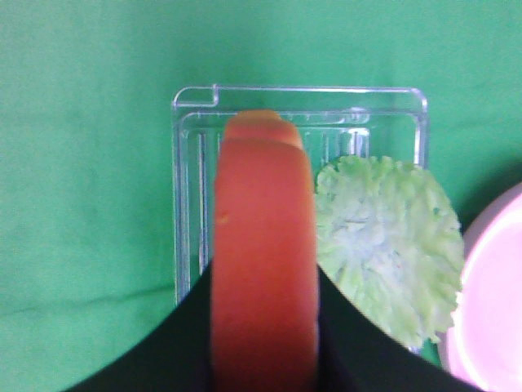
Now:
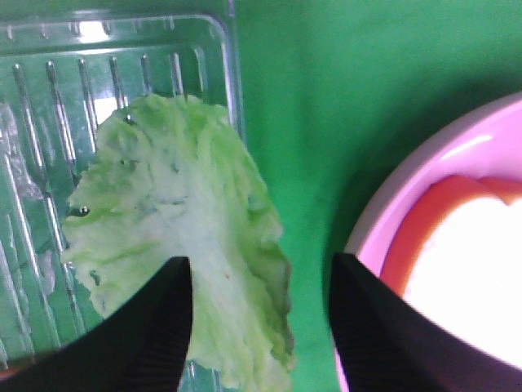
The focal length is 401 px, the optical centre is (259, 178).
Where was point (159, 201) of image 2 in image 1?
[346, 220]
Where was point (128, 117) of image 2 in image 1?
[336, 167]
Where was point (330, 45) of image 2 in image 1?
[443, 135]
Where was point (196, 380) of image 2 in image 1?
hidden
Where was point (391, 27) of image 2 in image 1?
[476, 128]
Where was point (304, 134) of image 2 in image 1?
hidden
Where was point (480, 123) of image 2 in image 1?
out of view
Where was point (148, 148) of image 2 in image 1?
[345, 187]
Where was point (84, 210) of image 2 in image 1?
hidden
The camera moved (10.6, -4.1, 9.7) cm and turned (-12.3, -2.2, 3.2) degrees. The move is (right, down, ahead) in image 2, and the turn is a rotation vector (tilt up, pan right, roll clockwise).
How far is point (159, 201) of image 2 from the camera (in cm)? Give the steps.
In image 1: (346, 220)
Lens distortion: small
Without the rotation = (346, 220) rotated by (12.3, 2.2, -3.2) degrees = (362, 128)
Parallax in x = 362 - 159 = 203 px
Pixels from centre = 362 - 259 = 103 px
Depth = (focal length × move right - pixels from centre × move ahead) / parallax = (401 × 10.6 - 103 × 9.7) / 203 = (4250.6 - 999.1) / 203 = 3251.5 / 203 = 16.0 cm
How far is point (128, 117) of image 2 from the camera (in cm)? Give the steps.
In image 1: (336, 167)
Lens distortion: small
Without the rotation = (336, 167) rotated by (12.3, 2.2, -3.2) degrees = (352, 74)
Parallax in x = 352 - 128 = 224 px
Pixels from centre = 352 - 259 = 93 px
Depth = (focal length × move right - pixels from centre × move ahead) / parallax = (401 × 10.6 - 93 × 9.7) / 224 = (4250.6 - 902.1) / 224 = 3348.5 / 224 = 14.9 cm
